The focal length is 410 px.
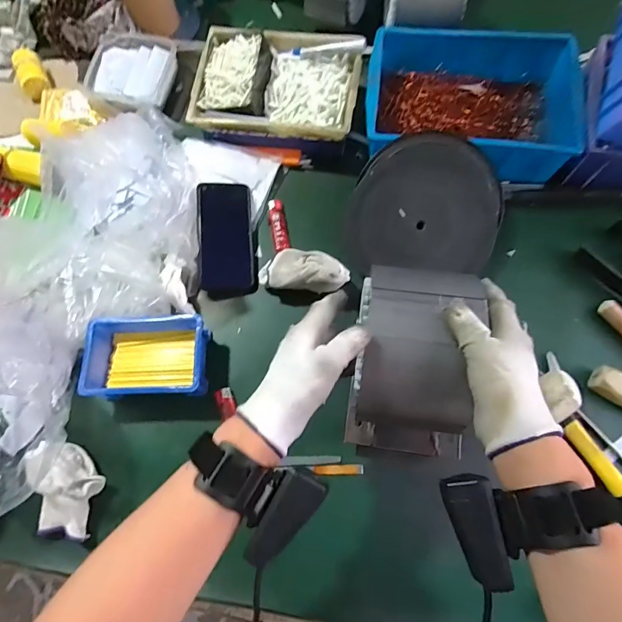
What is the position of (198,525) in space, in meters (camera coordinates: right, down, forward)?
(-0.074, 0.140, 0.269)

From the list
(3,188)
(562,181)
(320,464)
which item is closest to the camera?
(320,464)

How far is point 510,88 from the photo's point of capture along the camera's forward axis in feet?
2.123

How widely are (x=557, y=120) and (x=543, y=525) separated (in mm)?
594

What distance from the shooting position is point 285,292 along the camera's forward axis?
1.869 ft

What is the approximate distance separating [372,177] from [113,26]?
0.580 metres

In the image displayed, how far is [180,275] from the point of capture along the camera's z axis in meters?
0.568

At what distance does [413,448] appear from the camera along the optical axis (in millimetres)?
486

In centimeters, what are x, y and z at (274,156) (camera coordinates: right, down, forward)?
(-5.7, -24.4, 64.5)

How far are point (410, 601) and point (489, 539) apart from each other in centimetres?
26.9

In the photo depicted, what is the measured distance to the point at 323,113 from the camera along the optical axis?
623 millimetres

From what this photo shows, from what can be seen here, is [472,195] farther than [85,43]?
No

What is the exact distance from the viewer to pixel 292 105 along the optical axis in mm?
632

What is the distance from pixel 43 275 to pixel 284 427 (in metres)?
0.441

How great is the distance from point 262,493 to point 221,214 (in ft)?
1.383

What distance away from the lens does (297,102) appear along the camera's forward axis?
62.9 centimetres

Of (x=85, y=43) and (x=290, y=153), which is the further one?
(x=85, y=43)

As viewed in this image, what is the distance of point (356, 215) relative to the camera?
560 millimetres

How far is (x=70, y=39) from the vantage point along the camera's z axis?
752mm

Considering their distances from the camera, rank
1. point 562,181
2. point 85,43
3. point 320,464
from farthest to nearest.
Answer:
point 85,43 → point 562,181 → point 320,464

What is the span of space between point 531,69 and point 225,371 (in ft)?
2.162

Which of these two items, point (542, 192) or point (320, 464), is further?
point (542, 192)

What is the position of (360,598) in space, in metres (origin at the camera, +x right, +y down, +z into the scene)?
(0.059, 0.341, 0.486)
